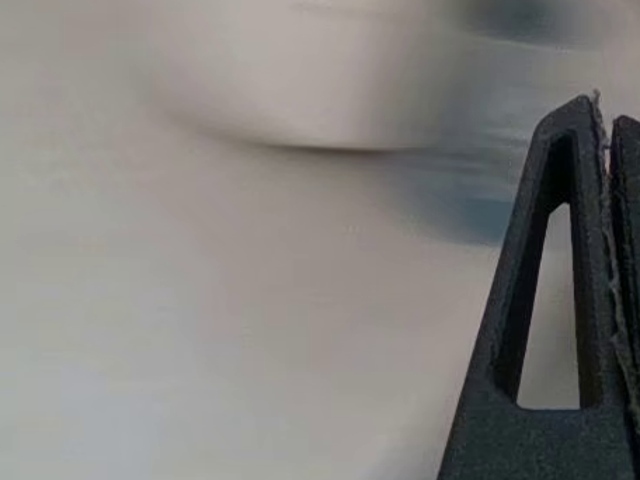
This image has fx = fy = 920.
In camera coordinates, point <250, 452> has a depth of 51.4 cm.
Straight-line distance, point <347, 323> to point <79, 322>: 14.8 cm.
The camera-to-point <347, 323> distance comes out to 55.9 cm.
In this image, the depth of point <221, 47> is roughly 56.2 cm.
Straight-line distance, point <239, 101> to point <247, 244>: 9.0 cm.
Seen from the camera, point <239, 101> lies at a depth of 59.1 cm.
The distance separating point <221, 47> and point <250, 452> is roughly 23.4 cm.
